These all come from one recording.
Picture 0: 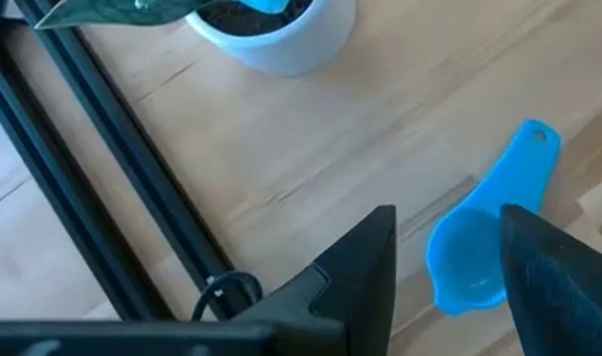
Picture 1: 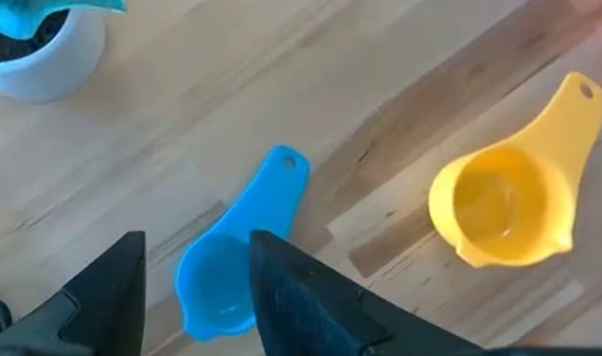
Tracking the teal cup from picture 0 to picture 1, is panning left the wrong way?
no

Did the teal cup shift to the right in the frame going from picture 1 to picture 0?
yes

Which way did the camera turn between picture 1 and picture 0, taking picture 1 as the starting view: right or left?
left

